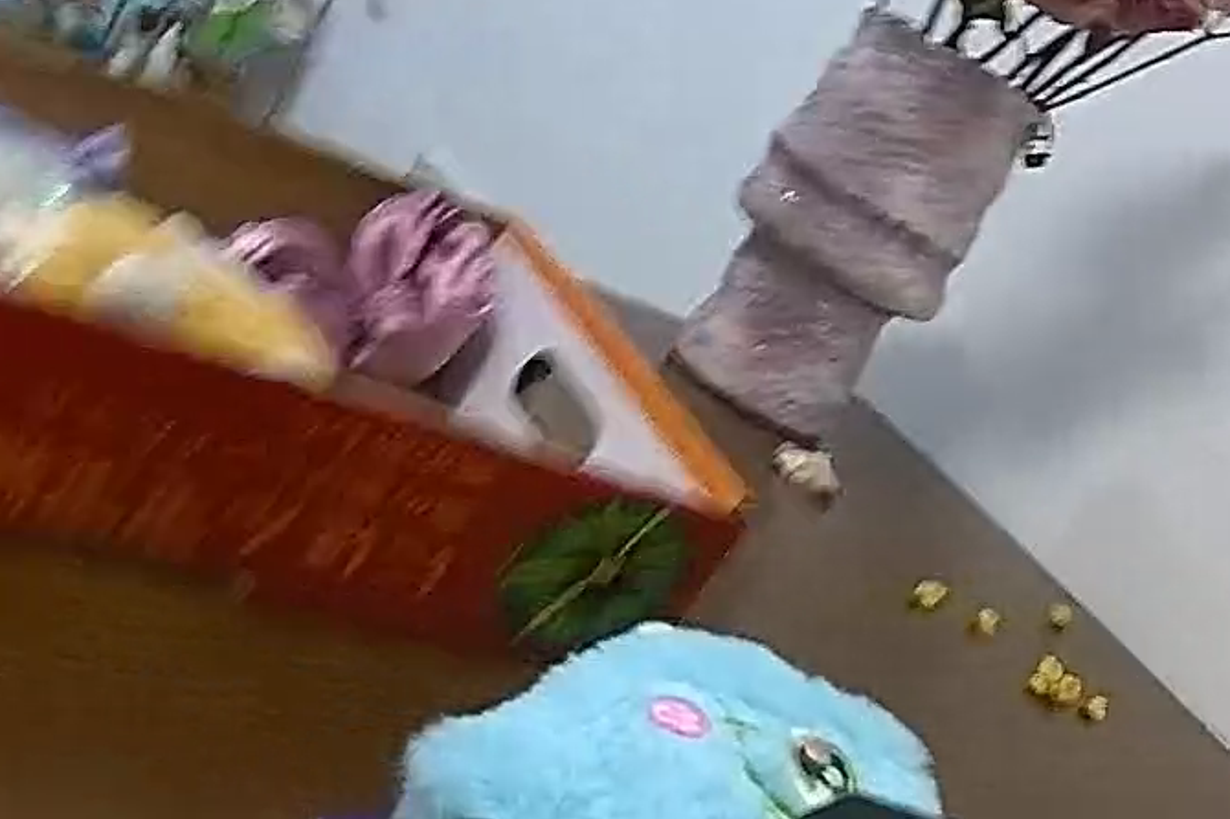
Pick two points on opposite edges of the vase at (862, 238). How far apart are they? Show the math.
Physical size ≈ 12.7 cm
Endpoints: (751, 172), (945, 287)
Apparent size = sqrt((945 - 751)^2 + (287 - 172)^2) = 226 px
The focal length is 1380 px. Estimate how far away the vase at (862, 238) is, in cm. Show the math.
Depth = focal length * physical size / apparent size = 1380 * 12.7 / 226 = 77.5 cm
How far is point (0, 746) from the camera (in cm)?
25.2
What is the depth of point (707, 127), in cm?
125.1
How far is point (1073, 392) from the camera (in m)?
0.879
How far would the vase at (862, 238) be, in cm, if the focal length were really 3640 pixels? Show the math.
Depth = focal length * physical size / apparent size = 3640 * 12.7 / 226 = 204.5 cm
